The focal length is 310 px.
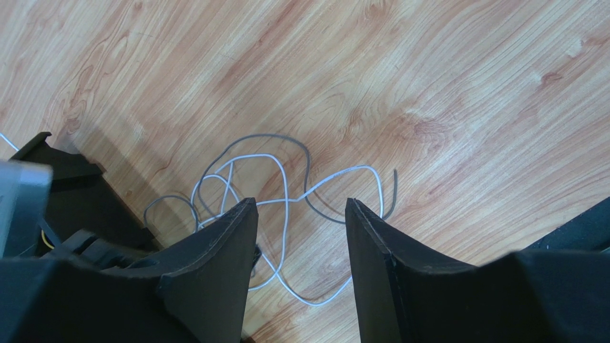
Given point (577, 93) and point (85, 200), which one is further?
point (85, 200)

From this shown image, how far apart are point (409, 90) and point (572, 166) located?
0.119m

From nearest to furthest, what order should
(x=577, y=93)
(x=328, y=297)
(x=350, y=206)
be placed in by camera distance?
(x=350, y=206), (x=577, y=93), (x=328, y=297)

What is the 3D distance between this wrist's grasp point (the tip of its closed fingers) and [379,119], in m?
0.120

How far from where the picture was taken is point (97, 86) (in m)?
0.310

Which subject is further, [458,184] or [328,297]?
[328,297]

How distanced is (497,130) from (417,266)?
7.55 inches

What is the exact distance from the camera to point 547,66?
7.89 inches

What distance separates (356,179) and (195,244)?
0.581 ft

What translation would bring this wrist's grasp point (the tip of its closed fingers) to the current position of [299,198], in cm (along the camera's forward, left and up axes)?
(11.6, 0.1, -0.7)

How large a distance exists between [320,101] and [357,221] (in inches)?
6.04

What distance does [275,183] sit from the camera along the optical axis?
27.0 cm

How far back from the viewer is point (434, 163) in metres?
0.230

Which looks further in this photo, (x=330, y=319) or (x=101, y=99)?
(x=101, y=99)

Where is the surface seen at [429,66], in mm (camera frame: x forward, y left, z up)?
(221, -93, 75)

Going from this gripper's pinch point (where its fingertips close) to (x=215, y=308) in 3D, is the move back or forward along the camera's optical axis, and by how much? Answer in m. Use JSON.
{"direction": "back", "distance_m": 0.067}

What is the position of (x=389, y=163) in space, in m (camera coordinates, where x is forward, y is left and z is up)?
(0.240, -0.069, 0.006)

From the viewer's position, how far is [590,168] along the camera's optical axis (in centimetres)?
20.2

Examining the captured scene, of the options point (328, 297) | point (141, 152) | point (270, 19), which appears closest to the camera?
point (270, 19)

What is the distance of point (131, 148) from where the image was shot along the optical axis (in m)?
0.310

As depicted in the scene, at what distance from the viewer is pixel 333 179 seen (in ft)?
0.835

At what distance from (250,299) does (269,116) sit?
0.578ft

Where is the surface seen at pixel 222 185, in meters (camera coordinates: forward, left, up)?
(0.286, 0.073, -0.014)

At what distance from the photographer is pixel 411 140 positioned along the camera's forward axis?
0.762ft

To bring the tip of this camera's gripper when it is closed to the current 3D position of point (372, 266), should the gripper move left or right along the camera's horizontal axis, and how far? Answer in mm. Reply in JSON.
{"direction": "right", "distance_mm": 22}

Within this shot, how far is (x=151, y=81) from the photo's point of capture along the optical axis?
0.953ft

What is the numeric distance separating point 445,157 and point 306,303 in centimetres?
17.5
